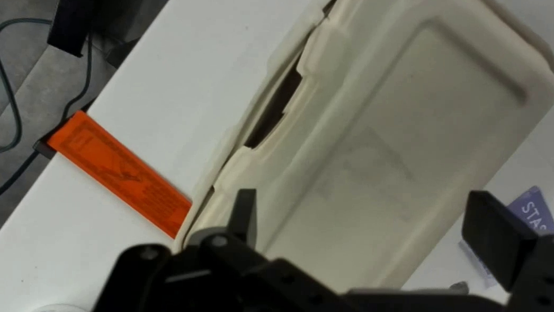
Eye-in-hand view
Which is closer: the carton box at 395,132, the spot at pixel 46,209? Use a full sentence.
From the camera's viewpoint, the closer of the carton box at 395,132 and the spot at pixel 46,209 is the carton box at 395,132.

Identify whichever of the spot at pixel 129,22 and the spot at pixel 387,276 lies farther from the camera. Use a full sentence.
Measured from the camera, the farther of the spot at pixel 129,22 and the spot at pixel 387,276 is the spot at pixel 129,22.

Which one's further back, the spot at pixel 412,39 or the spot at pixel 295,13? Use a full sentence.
Of the spot at pixel 412,39 and the spot at pixel 295,13, the more remote from the camera is the spot at pixel 295,13.

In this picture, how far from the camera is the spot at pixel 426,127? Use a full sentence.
The distance from the camera to the spot at pixel 426,127 is 19.0 cm.

